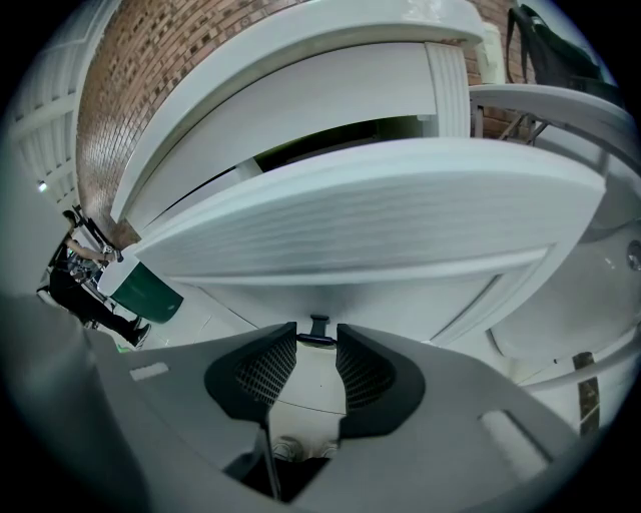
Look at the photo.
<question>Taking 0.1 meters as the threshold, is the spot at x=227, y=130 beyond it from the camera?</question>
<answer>Yes</answer>
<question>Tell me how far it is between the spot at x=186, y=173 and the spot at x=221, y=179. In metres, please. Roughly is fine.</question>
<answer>0.09 meters</answer>
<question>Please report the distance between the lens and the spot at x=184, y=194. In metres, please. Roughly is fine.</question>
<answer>0.26 meters</answer>
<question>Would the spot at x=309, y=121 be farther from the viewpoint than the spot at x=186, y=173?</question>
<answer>No</answer>
